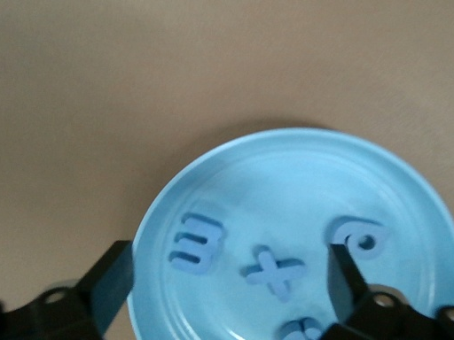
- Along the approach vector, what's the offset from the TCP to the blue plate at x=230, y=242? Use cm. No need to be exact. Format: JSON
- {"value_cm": 5}
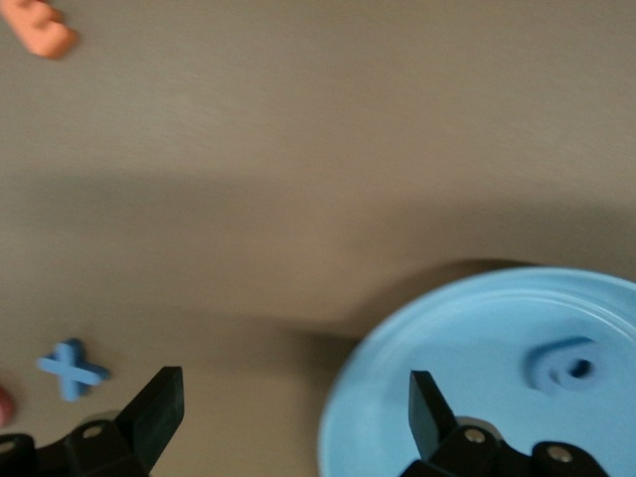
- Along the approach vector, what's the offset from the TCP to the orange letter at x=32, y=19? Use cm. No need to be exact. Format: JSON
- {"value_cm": 3}
